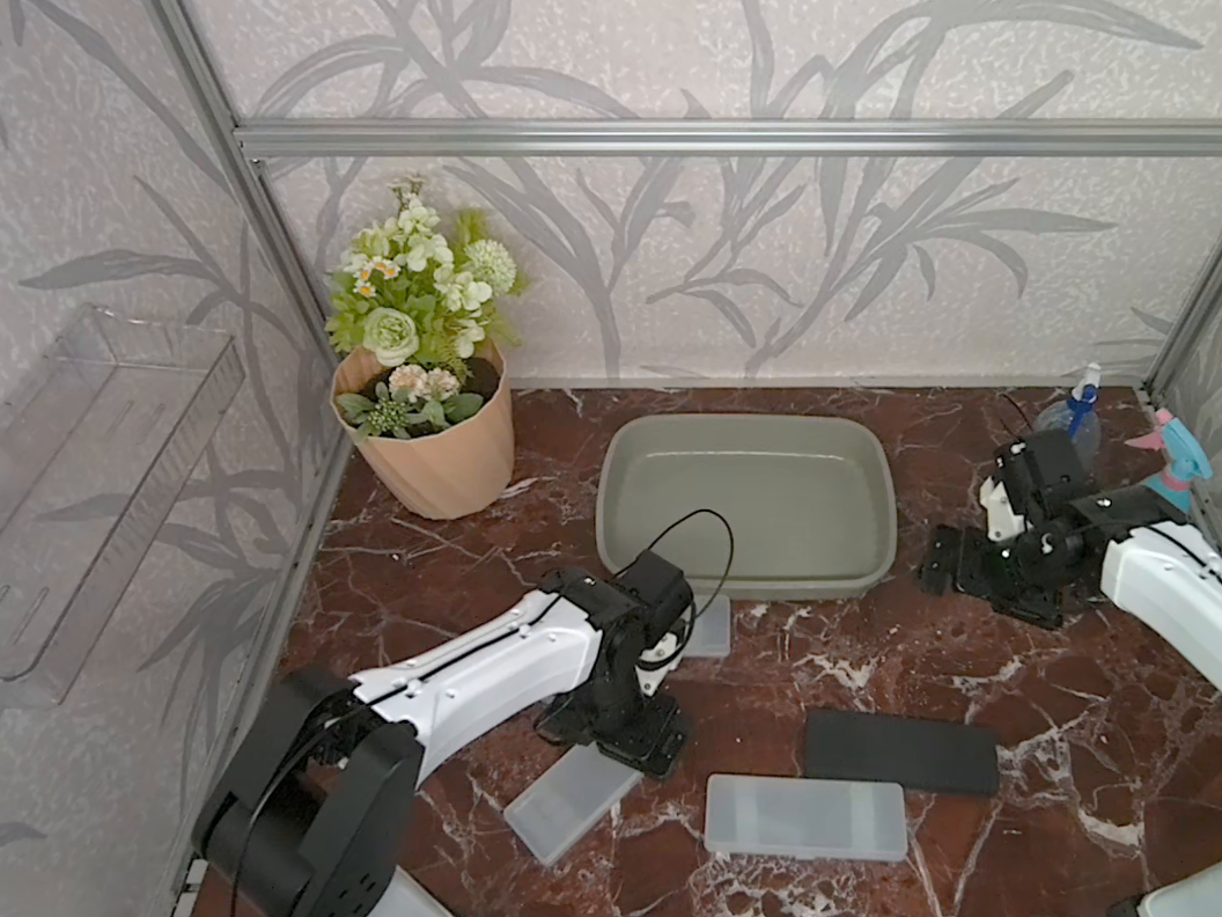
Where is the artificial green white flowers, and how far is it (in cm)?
(416, 300), 91.9 cm
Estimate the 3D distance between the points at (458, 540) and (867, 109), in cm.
70.9
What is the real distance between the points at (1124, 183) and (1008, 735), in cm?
67.0
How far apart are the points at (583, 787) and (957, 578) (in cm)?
42.3
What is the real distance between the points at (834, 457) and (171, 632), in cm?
79.0
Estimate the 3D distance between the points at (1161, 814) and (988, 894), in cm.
20.3
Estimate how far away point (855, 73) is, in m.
0.93
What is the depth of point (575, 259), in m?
1.11
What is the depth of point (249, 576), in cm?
103.2
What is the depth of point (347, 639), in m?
0.98
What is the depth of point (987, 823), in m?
0.85
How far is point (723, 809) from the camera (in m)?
0.84
